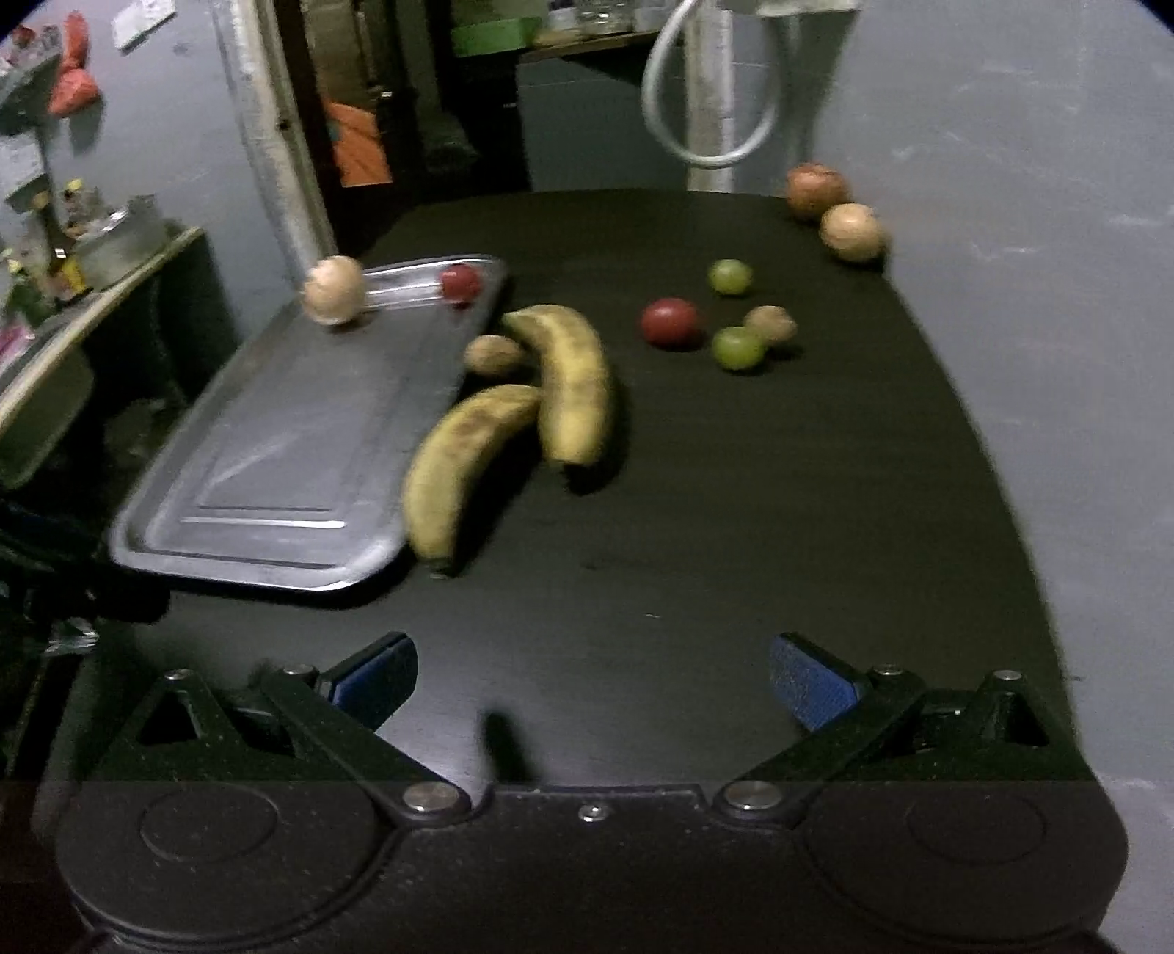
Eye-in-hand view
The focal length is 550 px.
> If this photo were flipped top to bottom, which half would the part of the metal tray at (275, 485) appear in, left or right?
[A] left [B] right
[A] left
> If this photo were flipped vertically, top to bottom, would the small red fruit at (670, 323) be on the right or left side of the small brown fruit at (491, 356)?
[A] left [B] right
[B] right
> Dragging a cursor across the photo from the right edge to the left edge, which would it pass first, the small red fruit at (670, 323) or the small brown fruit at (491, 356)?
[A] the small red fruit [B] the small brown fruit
[A] the small red fruit
